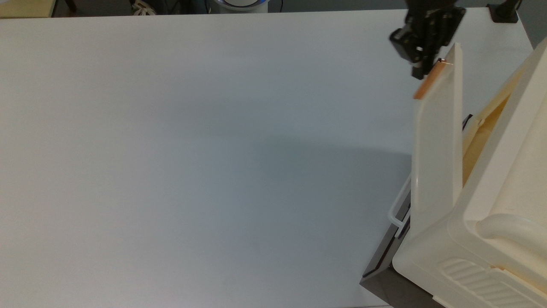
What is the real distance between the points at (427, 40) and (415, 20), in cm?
4.4
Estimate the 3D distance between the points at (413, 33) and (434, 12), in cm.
3.9
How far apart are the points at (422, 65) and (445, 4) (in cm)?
10.6
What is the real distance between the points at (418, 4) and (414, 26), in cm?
3.1
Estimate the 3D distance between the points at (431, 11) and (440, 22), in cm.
2.7
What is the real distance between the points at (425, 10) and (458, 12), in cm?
7.8
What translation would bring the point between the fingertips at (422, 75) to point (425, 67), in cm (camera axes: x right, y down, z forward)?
0.4, -1.1, -0.6
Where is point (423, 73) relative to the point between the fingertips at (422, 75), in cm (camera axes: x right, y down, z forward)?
-0.5, 0.1, -1.8
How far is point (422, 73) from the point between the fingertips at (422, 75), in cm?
2.0
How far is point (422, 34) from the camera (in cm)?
55.5
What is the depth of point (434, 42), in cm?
58.2
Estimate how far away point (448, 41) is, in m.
0.594
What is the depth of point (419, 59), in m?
0.589
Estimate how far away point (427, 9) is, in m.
0.518
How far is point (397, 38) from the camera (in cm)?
54.6
